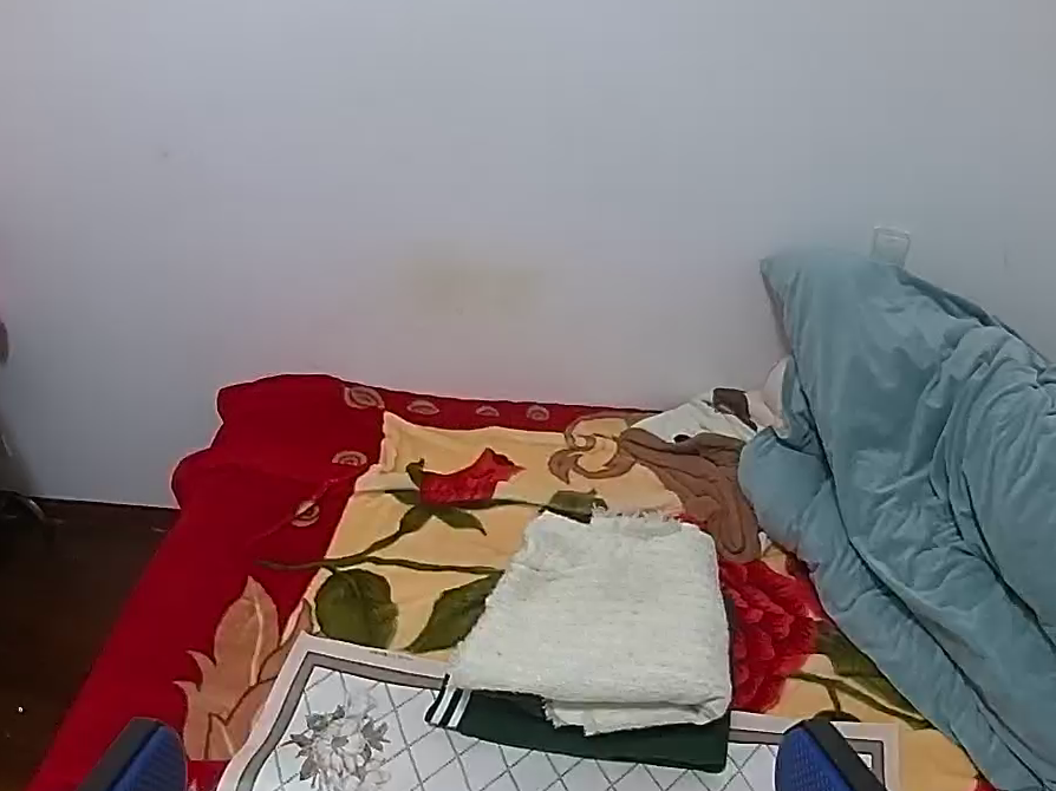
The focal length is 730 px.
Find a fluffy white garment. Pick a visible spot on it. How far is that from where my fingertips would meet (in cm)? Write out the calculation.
Where the fingertips would meet: at (467, 695), depth ≈ 13.1 cm
Fluffy white garment: at (604, 619), depth ≈ 78.2 cm
Ahead = object depth - fingertip depth = 78.2 - 13.1 = 65.1 cm
Right of the fingertips ≈ 14.7 cm
Down from the fingertips ≈ 9.0 cm
Distance = √(ahead² + right² + down²) = √(65.1² + 14.7² + 9.0²) = 67.3 cm
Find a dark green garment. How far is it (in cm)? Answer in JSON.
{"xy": [486, 714], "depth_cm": 85.6}
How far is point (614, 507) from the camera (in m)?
1.18
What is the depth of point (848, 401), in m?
0.95
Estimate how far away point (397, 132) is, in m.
1.13
